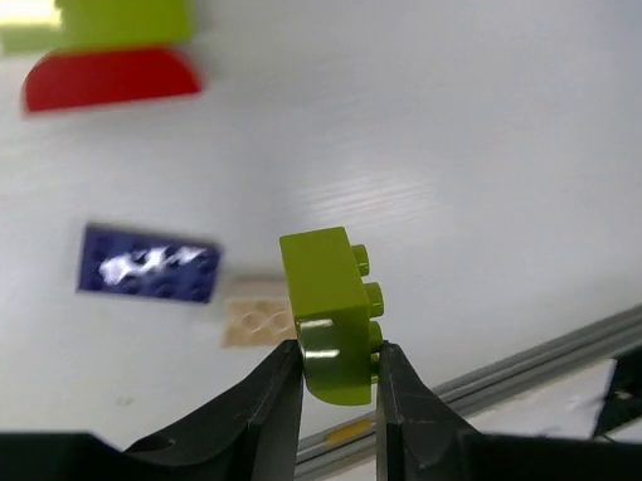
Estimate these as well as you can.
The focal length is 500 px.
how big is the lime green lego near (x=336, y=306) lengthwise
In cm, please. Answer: 5.3cm
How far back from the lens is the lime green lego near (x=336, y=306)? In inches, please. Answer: 5.0in
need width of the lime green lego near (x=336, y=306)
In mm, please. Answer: 23mm
